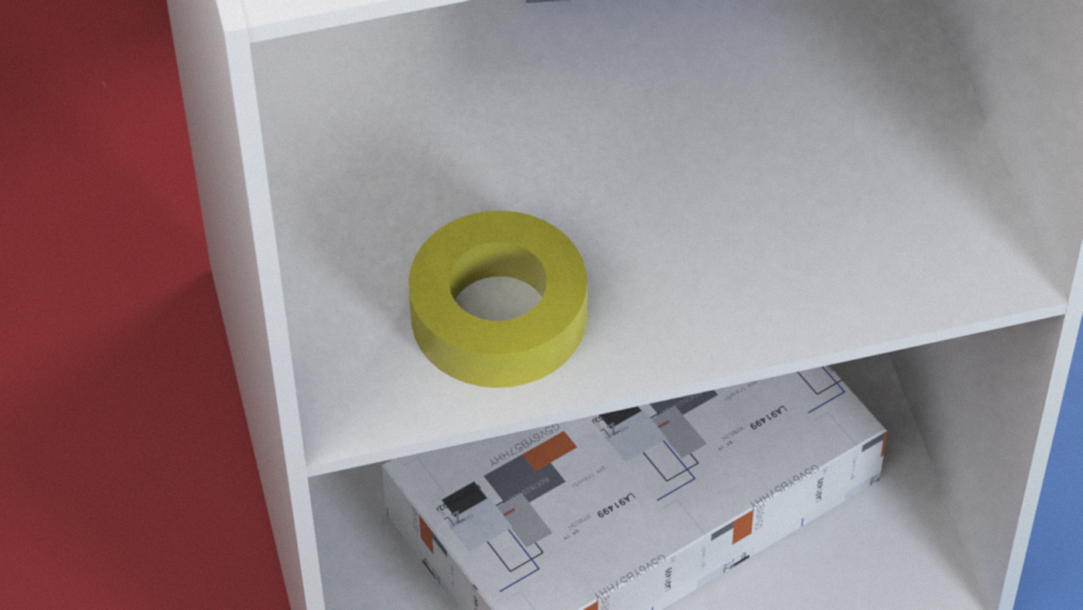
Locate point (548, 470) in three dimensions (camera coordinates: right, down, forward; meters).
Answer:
(0.003, 0.064, 1.159)

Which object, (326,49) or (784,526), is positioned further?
(784,526)

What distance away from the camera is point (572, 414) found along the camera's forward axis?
0.968 meters

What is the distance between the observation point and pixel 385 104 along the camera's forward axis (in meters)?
1.042

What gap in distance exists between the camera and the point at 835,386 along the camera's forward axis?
118.1cm

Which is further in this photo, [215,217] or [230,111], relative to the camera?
[215,217]

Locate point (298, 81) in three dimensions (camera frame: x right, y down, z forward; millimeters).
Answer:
(-86, -78, 1048)

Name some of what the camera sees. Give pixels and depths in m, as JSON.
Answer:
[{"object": "box", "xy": [633, 495], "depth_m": 1.152}]

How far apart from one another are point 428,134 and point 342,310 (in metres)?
0.080

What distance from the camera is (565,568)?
113.3 cm

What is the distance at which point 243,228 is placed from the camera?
905mm

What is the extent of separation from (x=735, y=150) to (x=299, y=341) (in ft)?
0.547

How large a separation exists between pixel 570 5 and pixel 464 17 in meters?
0.038

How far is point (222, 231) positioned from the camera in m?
1.068

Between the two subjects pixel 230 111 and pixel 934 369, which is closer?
pixel 230 111

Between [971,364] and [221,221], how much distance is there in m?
0.286

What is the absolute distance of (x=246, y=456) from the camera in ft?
3.999

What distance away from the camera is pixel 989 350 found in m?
1.089
